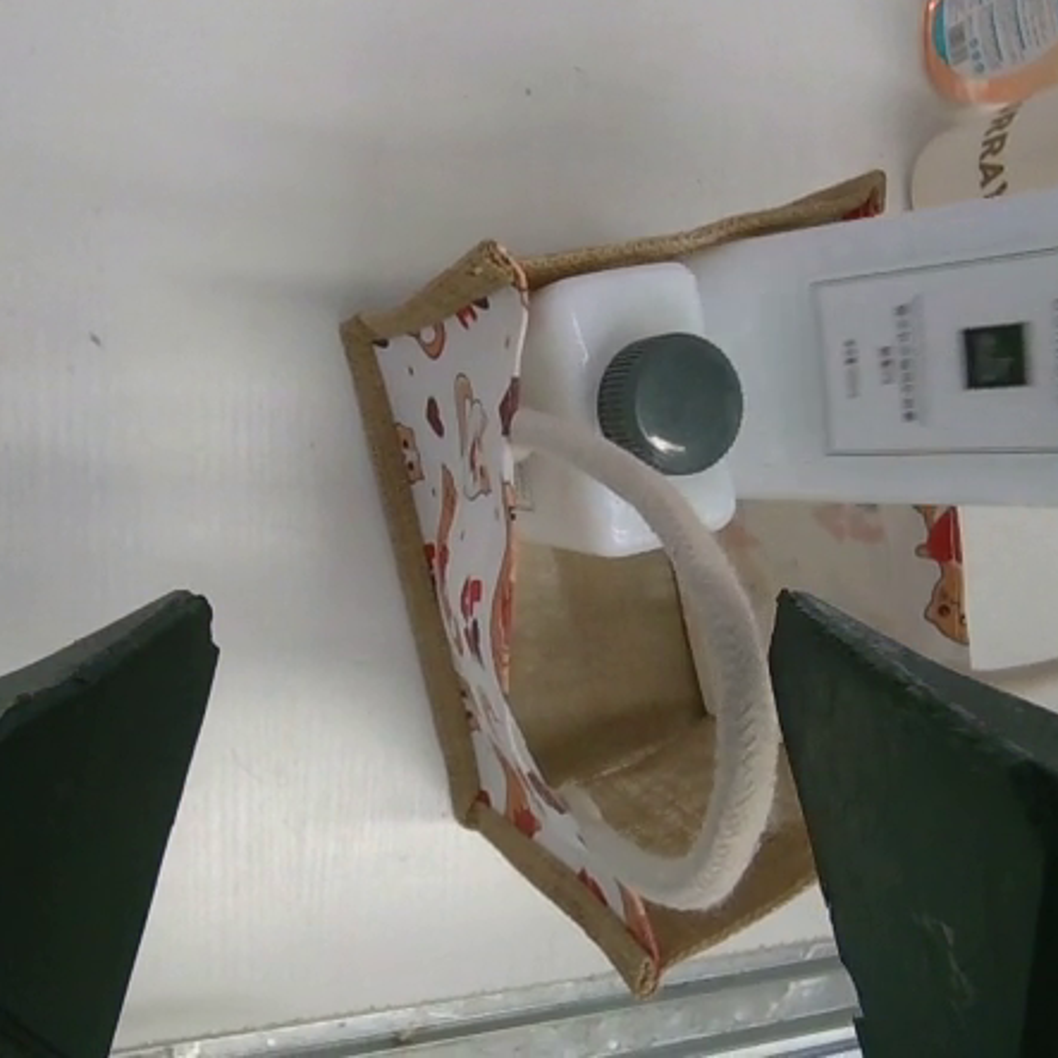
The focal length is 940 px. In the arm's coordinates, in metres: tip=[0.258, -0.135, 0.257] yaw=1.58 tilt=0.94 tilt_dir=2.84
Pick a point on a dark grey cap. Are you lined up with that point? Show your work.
Dark grey cap: pixel (669, 390)
Going straight down, the gripper lands at: (266, 541)
Error right in the picture ≈ 0.068 m
Error up in the picture ≈ 0.044 m
Picture right, in the arm's axes = (cos(yaw), sin(yaw)) = (cos(1.58), sin(1.58)) = (-0.009, 1.000)
Picture up, in the arm's axes = (-sin(yaw), cos(yaw)) = (-1.000, -0.009)
Move = error right × picture right + error up × picture up = 0.068 × (-0.009, 1.000) + 0.044 × (-1.000, -0.009) = (-0.045, 0.068) m
Target = tip + move = (0.258, -0.135) + (-0.045, 0.068) = (0.213, -0.067) m
Distance to move = √((-0.045)² + 0.068²) = 0.082 m
Lined up (within 0.02 m)? 0.082 ≥ 0.02, so no
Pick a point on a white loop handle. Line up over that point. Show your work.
White loop handle: pixel (696, 880)
Going straight down, the gripper lands at: (266, 541)
Error right in the picture ≈ 0.043 m
Error up in the picture ≈ -0.051 m
Picture right, in the arm's axes = (cos(yaw), sin(yaw)) = (cos(1.58), sin(1.58)) = (-0.009, 1.000)
Picture up, in the arm's axes = (-sin(yaw), cos(yaw)) = (-1.000, -0.009)
Move = error right × picture right + error up × picture up = 0.043 × (-0.009, 1.000) + (-0.051) × (-1.000, -0.009) = (0.051, 0.043) m
Target = tip + move = (0.258, -0.135) + (0.051, 0.043) = (0.309, -0.092) m
Distance to move = √(0.051² + 0.043²) = 0.067 m
Lined up before the move (within 0.02 m)? 0.067 ≥ 0.02, so no
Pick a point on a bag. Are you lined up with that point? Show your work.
Bag: pixel (648, 808)
Going straight down, the gripper lands at: (266, 541)
Error right in the picture ≈ 0.123 m
Error up in the picture ≈ -0.093 m
Picture right, in the arm's axes = (cos(yaw), sin(yaw)) = (cos(1.58), sin(1.58)) = (-0.009, 1.000)
Picture up, in the arm's axes = (-sin(yaw), cos(yaw)) = (-1.000, -0.009)
Move = error right × picture right + error up × picture up = 0.123 × (-0.009, 1.000) + (-0.093) × (-1.000, -0.009) = (0.092, 0.124) m
Target = tip + move = (0.258, -0.135) + (0.092, 0.124) = (0.350, -0.011) m
Distance to move = √(0.092² + 0.124²) = 0.154 m
Lined up (within 0.02 m)? 0.154 ≥ 0.02, so no
